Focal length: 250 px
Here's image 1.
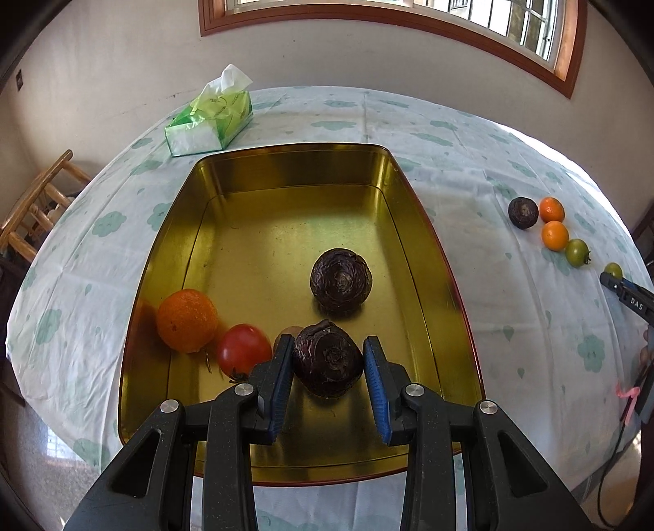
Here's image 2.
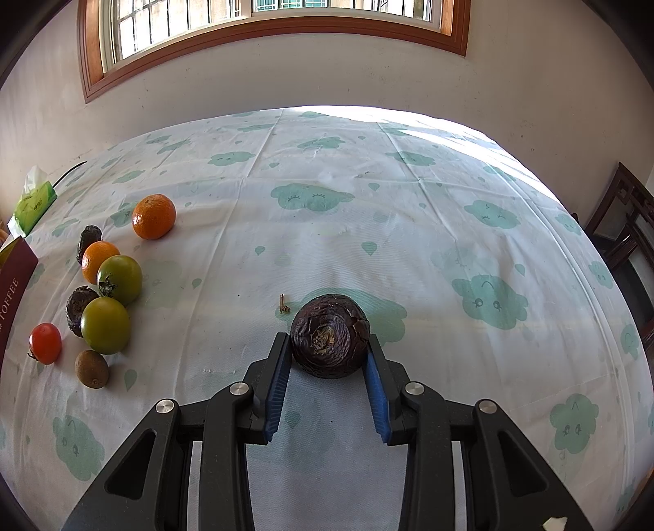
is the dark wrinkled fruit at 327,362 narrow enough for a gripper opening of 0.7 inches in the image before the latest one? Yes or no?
No
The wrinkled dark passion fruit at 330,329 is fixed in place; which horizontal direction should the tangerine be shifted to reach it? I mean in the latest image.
right
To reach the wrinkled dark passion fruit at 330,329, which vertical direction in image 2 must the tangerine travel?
down
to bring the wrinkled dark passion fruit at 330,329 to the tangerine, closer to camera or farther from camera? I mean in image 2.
farther
